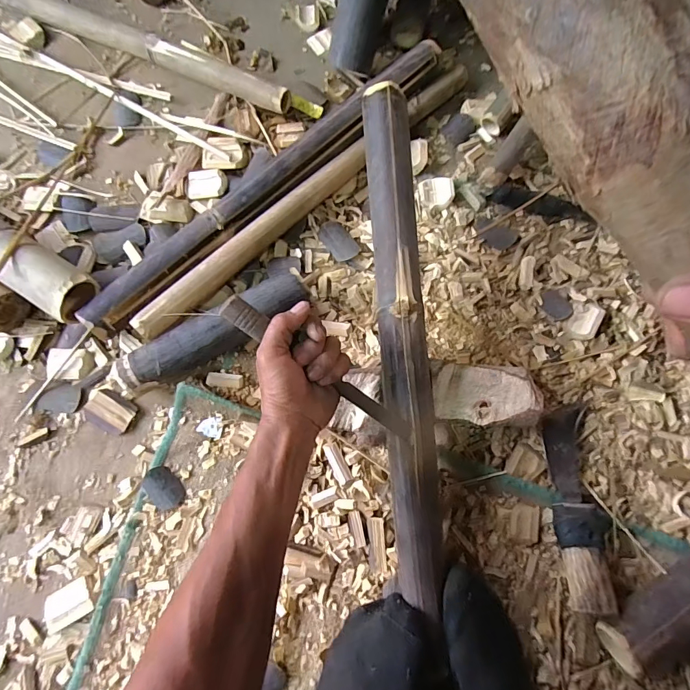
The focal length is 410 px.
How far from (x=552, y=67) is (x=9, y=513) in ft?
2.274

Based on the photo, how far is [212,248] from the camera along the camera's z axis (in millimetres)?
558

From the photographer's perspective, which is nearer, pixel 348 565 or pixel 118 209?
pixel 348 565

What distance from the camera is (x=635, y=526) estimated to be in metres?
0.500

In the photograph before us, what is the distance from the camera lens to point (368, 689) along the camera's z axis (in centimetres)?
40.3

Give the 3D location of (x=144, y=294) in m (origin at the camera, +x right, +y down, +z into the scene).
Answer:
(-0.264, -0.066, 0.539)

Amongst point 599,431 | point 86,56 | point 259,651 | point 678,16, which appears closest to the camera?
point 678,16

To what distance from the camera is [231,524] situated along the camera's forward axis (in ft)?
1.057

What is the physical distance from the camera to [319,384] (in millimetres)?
412

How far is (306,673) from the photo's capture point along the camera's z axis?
465 millimetres

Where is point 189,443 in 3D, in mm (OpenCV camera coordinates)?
(-202, 128, 532)

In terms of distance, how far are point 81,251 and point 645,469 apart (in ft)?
2.746

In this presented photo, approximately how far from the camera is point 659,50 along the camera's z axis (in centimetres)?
14.7

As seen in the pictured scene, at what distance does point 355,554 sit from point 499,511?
0.187m

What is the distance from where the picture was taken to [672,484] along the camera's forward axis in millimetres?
521

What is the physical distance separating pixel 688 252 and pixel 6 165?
86.5cm

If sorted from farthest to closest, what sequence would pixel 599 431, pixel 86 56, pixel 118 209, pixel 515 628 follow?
pixel 86 56 > pixel 118 209 > pixel 599 431 > pixel 515 628

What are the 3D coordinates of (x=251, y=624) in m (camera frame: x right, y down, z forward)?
(-0.067, 0.200, 0.293)

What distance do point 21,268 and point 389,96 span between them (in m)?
0.499

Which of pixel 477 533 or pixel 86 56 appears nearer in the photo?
pixel 477 533

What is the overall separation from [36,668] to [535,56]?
71.1cm

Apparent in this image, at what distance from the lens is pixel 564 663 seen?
0.462 metres

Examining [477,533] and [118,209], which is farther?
[118,209]
